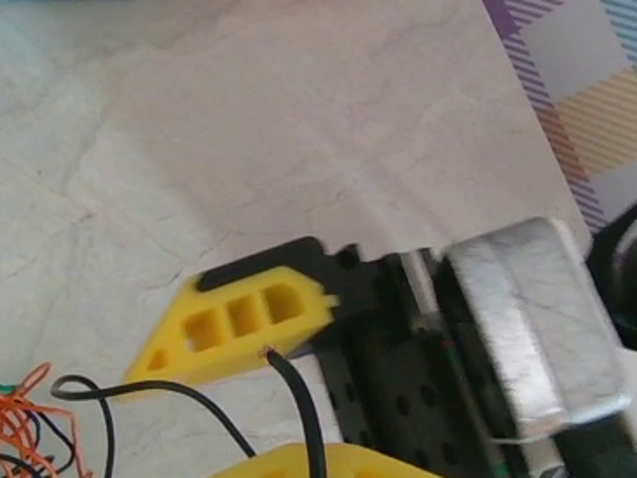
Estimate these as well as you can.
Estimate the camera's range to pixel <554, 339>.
The camera is 13.4 centimetres from pixel <554, 339>.

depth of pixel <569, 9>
The depth is 69.1 centimetres.

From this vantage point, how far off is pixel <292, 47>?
It's roughly 46.8 centimetres from the lens.

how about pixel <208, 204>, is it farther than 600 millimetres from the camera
No.

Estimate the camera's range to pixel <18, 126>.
32.5 centimetres.

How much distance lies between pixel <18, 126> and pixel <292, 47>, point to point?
Roughly 20.6 centimetres in a straight line.

